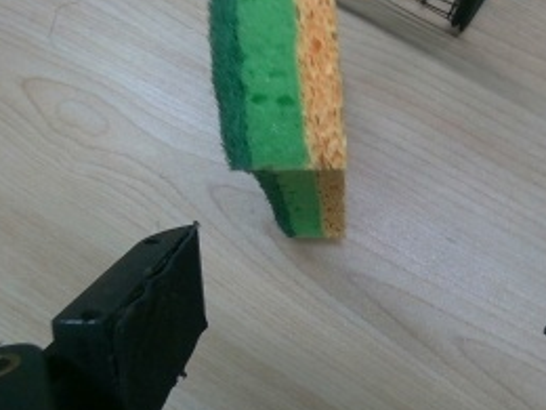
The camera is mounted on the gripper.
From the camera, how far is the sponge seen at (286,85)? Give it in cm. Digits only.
9.5
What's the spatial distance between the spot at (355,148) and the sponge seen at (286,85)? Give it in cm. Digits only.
10.2
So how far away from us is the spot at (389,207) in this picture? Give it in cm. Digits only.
18.5
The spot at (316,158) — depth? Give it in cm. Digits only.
9.6
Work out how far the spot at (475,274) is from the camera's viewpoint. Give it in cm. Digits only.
17.4
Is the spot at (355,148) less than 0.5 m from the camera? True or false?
True.
